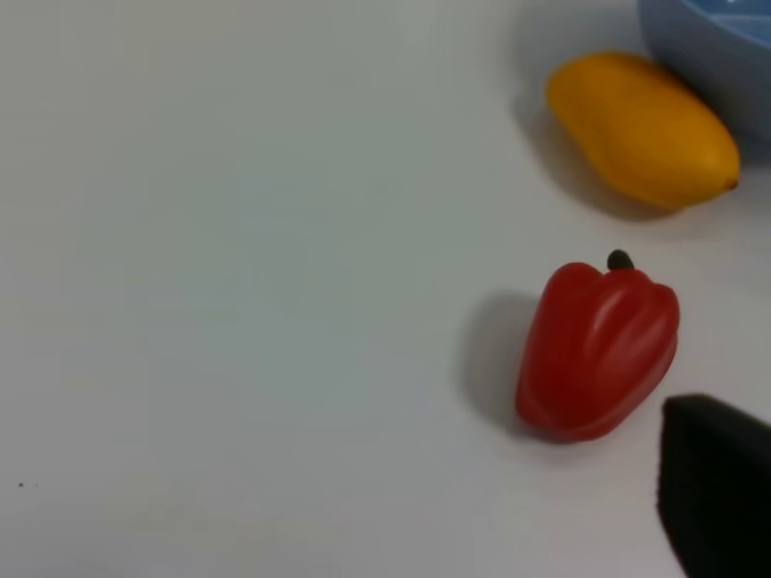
Looking at the picture, what's the actual width of the bell pepper @ 602,341? A rough figure will do. Reply in plain English.
Answer:
It measures about 5cm.
Looking at the picture, what's the actual width of the mango @ 646,132? A rough figure will do. Reply in plain English.
Answer:
It measures about 6cm.
closer one? the bell pepper @ 602,341 / the mango @ 646,132
Reply in plain English.
Answer:
The bell pepper.
The mango @ 646,132 length? A rough figure will do. Reply in plain English.
Answer:
That's around 10cm.
